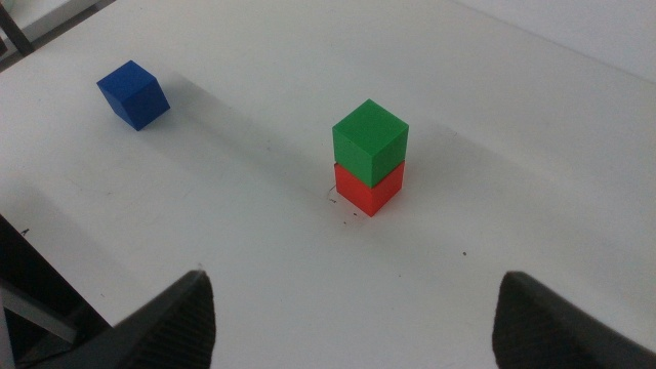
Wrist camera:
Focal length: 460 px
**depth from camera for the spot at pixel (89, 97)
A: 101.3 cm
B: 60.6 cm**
B

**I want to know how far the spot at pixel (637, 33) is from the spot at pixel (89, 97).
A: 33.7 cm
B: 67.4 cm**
B

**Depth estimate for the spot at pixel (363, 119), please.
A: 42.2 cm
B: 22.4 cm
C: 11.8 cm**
A

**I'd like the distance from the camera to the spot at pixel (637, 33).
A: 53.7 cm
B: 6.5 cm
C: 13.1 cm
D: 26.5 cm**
A

